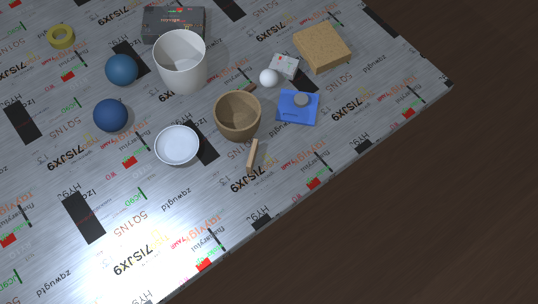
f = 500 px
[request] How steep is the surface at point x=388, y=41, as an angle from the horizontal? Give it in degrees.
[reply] 0 degrees
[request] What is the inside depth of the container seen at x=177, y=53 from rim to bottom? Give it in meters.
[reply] 0.089 m
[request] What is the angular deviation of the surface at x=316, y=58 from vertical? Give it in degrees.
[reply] 90 degrees
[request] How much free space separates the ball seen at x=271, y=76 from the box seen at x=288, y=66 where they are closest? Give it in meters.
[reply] 0.004 m
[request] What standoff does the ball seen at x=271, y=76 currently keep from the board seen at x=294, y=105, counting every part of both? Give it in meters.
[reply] 0.014 m
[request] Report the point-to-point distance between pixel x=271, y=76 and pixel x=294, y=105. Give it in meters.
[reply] 0.077 m
